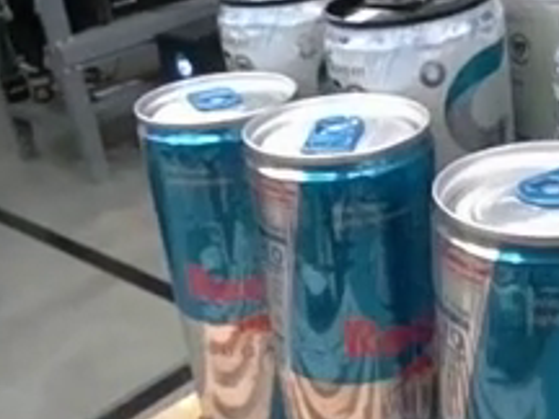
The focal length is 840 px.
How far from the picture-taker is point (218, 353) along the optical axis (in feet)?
0.945

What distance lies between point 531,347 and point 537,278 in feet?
0.055

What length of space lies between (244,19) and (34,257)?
8.893 ft

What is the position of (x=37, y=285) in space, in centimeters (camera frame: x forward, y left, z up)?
(269.2, 75.4, -24.6)

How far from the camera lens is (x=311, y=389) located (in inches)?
9.75

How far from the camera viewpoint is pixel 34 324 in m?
2.466

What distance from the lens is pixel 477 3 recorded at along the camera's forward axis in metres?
0.252

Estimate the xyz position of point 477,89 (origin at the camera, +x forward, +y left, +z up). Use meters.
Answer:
(0.255, -0.060, 0.036)

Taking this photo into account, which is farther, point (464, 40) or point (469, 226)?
point (464, 40)

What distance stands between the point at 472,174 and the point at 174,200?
107 millimetres

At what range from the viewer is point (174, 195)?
270 millimetres

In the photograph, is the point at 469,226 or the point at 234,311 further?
the point at 234,311

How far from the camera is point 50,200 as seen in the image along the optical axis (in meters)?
3.249

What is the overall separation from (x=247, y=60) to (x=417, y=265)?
10.7cm

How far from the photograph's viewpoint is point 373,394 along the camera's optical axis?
241 millimetres

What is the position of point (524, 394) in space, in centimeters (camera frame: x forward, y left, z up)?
(17.9, -5.4, -4.1)

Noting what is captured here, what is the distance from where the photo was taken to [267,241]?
0.775 ft

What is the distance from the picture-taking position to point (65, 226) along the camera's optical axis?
301.5 centimetres

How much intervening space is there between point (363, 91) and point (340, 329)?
73 mm

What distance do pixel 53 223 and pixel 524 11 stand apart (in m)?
2.922

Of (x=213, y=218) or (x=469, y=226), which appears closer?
(x=469, y=226)
